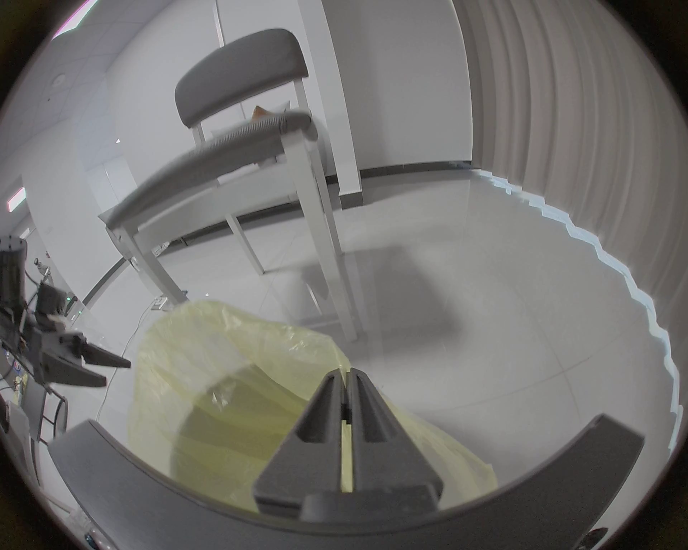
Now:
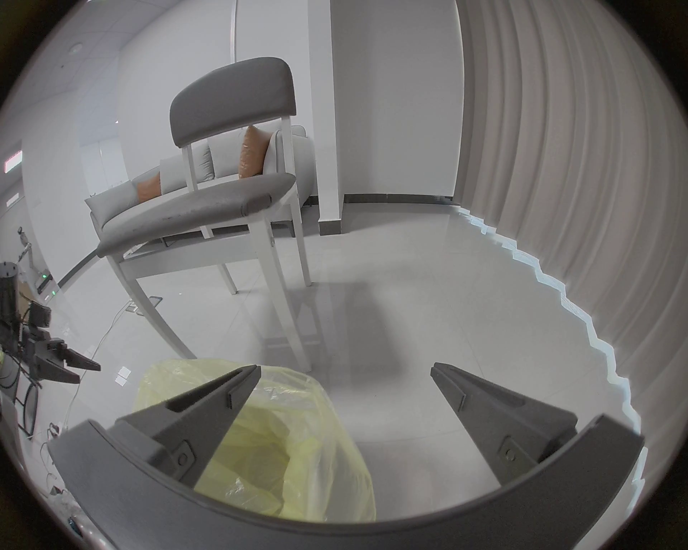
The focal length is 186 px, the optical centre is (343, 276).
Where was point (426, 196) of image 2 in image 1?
[444, 162]
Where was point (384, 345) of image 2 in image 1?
[433, 304]
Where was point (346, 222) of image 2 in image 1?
[367, 194]
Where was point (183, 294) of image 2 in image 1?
[209, 284]
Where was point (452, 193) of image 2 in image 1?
[470, 157]
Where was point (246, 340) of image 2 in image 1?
[281, 317]
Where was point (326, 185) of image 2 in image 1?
[343, 158]
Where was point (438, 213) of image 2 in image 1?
[458, 179]
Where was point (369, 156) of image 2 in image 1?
[380, 127]
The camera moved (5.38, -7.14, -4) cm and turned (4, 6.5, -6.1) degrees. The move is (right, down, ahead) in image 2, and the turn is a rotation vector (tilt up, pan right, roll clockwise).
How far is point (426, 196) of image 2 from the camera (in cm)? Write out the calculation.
In image 1: (444, 162)
Lens distortion: too large to triangulate
Depth ≈ 165.6 cm
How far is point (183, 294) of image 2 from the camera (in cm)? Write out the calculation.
In image 1: (209, 284)
Lens distortion: too large to triangulate
Depth ≈ 74.5 cm
